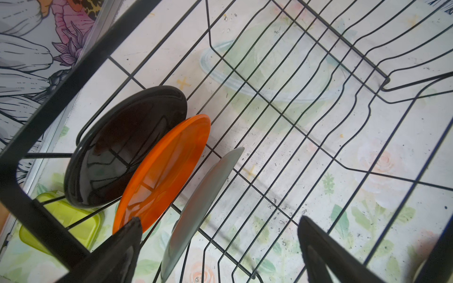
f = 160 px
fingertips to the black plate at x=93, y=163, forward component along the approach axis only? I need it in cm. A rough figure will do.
5

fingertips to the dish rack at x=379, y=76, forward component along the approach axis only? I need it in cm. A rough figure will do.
24

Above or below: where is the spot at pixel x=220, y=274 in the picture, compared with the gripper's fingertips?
below

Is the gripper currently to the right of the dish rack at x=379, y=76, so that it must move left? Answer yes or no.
no

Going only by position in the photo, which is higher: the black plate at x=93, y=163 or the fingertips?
the black plate at x=93, y=163

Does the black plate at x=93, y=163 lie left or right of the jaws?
left

